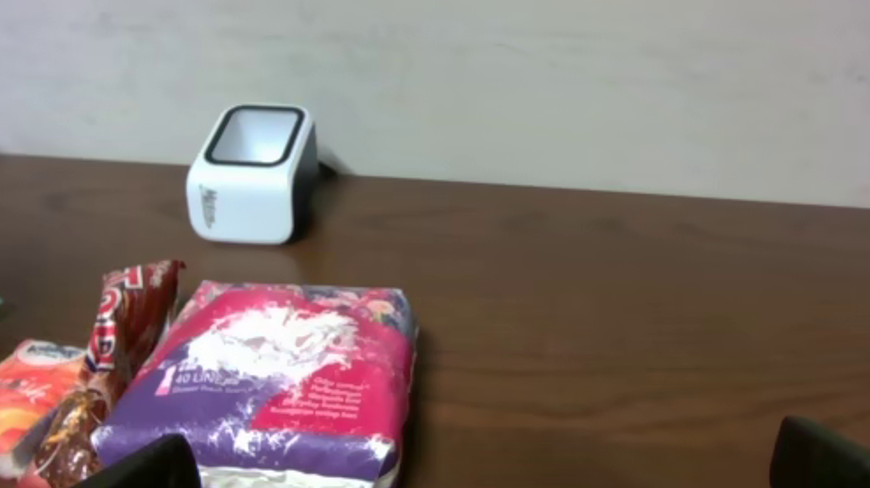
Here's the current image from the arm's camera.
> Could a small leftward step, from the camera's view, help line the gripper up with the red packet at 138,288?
Yes
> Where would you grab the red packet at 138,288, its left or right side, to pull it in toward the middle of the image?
Right
